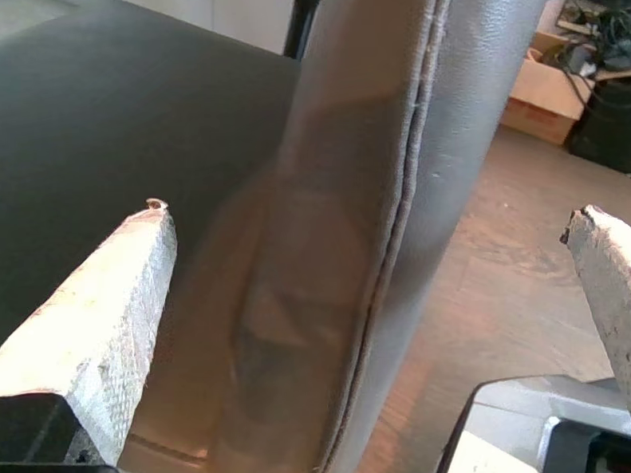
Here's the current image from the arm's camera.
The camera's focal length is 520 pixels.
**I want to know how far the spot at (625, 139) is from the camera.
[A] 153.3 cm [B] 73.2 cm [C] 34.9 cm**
A

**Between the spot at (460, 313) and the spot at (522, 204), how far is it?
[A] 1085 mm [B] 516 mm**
B

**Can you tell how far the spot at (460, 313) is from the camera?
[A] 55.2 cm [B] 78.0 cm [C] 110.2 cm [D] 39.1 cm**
C

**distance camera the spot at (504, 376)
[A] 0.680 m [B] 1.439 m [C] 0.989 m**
C

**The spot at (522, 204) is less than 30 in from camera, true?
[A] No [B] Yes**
A

